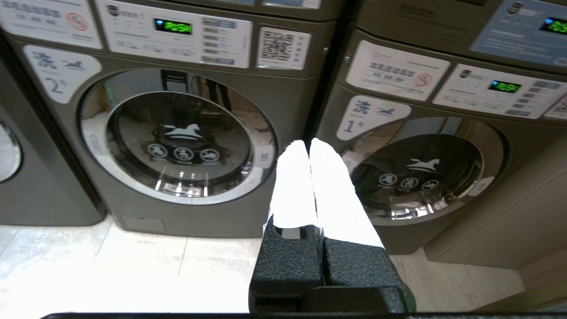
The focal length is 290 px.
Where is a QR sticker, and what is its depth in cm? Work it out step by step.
Position in the image: (284, 43)
Opposite edges: (259, 46), (307, 51)
Apparent size = √((307 - 259)² + (51 - 46)²) = 48 px
Real size ≈ 10.1 cm
Depth = focal length × real size / apparent size = 290 × 10.1 / 48 = 61.0 cm
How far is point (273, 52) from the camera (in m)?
0.611
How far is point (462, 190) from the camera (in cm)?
96.4
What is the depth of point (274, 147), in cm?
84.6
